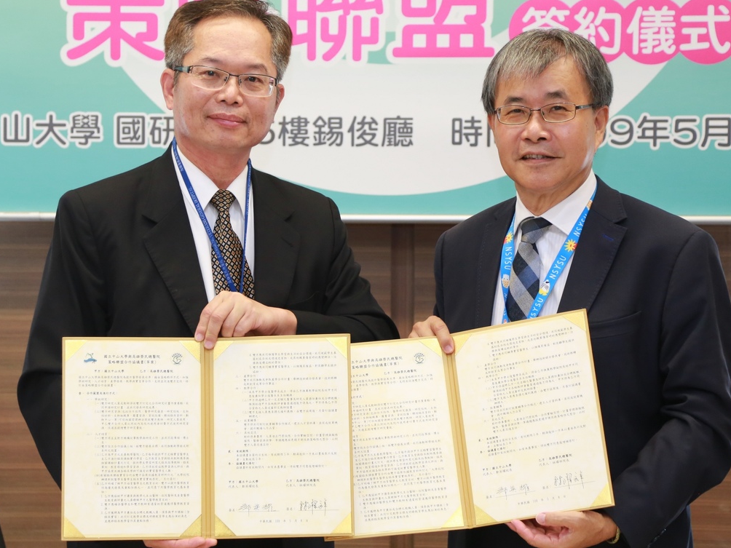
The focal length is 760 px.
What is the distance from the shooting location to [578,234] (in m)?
1.48

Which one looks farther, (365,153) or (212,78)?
(365,153)

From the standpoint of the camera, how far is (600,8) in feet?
8.11

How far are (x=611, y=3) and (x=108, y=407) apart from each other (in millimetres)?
2048

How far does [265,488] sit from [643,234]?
84cm

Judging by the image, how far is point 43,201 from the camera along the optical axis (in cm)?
248

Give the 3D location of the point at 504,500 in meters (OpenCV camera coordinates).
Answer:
(0.23, 0.38, 1.28)

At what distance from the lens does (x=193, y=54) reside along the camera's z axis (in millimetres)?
1523

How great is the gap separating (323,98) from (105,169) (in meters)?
0.76

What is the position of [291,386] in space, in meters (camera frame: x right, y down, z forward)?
(-0.13, 0.19, 1.30)

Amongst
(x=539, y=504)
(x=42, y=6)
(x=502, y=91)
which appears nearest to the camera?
(x=539, y=504)

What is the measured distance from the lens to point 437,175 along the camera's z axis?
8.18 feet

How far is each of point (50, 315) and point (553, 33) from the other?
1.11 metres

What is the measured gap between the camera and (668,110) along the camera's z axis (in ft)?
8.13

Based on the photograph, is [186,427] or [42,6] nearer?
[186,427]

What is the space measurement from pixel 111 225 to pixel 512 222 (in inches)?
32.8

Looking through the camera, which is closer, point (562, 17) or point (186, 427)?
point (186, 427)

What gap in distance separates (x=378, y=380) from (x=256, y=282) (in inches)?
13.5

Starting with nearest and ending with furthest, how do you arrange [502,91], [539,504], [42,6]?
[539,504]
[502,91]
[42,6]

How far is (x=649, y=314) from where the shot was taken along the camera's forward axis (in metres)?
1.40

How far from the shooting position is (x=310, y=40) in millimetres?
2460

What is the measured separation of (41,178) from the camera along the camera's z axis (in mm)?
2473

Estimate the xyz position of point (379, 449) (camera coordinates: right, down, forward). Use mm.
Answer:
(25, 306, 1321)
